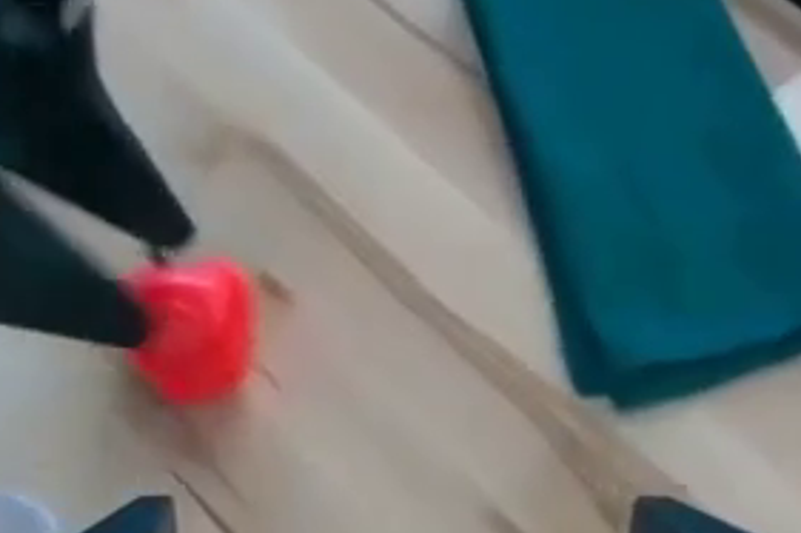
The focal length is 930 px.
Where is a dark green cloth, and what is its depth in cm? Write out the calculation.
Location: (708, 283)
Opposite edges: (522, 183), (777, 112)
Apparent size = √((777 - 522)² + (183 - 112)²) = 265 px
Actual size ≈ 11.7 cm
Distance = focal length · actual size / apparent size = 930 · 11.7 / 265 = 41.1 cm
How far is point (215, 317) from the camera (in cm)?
35.2
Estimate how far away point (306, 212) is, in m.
0.417
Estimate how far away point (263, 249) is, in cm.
41.1
